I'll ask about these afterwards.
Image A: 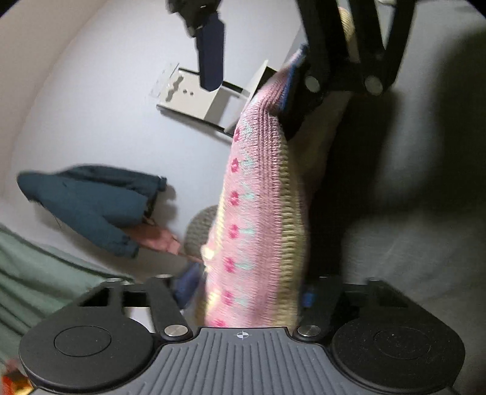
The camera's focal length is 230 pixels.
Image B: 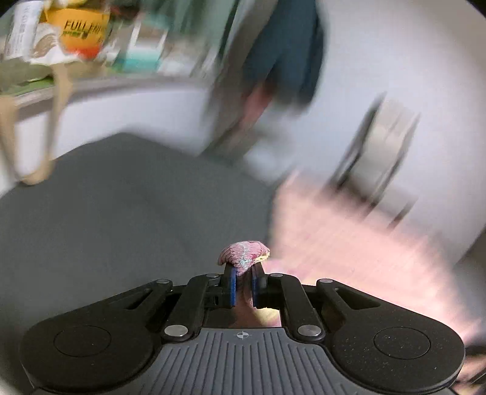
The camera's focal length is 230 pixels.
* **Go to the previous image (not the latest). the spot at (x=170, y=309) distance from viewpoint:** 7 centimetres
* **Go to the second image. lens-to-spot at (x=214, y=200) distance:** 43 centimetres
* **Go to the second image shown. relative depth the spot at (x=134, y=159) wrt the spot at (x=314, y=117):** -100 centimetres
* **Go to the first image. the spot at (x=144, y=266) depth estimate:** 138 centimetres
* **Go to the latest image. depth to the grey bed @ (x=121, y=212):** 32 centimetres
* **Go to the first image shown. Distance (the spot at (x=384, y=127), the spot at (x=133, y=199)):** 115 centimetres
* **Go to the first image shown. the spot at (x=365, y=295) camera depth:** 8 centimetres
